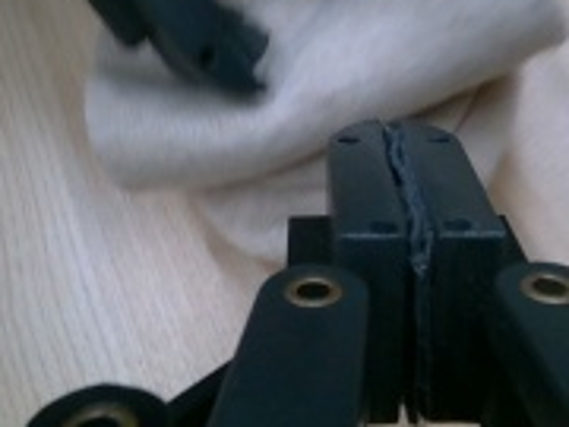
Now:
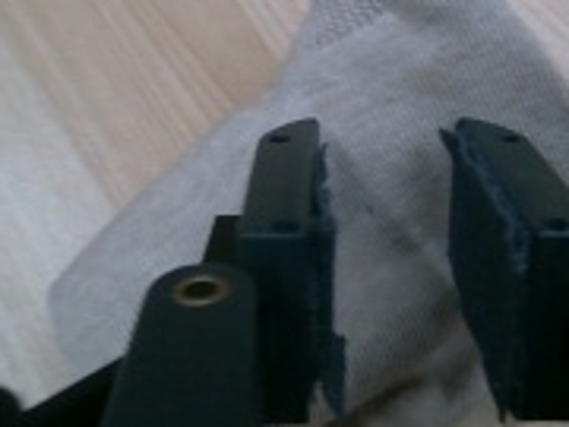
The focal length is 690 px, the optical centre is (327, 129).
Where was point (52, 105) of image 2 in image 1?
hidden
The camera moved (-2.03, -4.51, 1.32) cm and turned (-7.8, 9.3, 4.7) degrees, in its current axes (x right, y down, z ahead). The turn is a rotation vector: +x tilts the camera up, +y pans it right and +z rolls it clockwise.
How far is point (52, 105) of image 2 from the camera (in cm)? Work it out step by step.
In image 1: hidden, so can't triangulate
Estimated depth ≈ 15.1 cm
